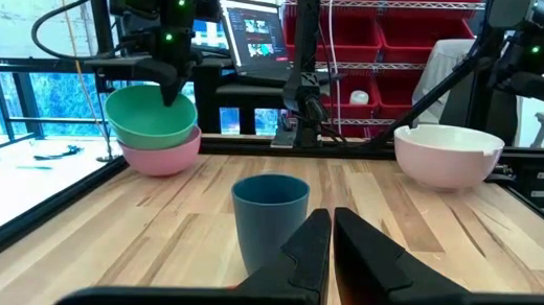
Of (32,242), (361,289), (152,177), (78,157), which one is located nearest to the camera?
(361,289)

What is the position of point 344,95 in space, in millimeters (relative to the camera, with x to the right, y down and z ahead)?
(479, -372, 2210)

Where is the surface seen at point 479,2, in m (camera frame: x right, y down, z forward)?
(1.200, -0.869, 1.899)

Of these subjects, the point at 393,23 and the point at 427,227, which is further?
the point at 393,23

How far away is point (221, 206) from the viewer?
0.53 metres

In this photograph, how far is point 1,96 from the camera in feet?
11.09

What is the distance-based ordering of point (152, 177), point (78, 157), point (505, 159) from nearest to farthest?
1. point (152, 177)
2. point (505, 159)
3. point (78, 157)

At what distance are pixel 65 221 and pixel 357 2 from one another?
1907 millimetres

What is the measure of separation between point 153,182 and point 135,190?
0.04m

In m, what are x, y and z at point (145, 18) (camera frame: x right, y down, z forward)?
(-0.205, -0.219, 0.578)

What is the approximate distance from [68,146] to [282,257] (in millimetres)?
4028

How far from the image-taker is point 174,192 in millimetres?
583

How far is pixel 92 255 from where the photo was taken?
41.1cm

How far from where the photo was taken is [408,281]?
5.8 cm

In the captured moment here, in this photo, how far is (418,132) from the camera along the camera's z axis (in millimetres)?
652

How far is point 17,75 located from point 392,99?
11.033ft

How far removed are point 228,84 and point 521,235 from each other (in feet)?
3.03

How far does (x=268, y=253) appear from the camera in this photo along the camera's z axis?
0.31m

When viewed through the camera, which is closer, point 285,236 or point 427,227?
point 285,236

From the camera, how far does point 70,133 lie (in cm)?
351.6

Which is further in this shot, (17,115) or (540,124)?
(17,115)

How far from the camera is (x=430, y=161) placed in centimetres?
53.8

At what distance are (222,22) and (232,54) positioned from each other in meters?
0.11
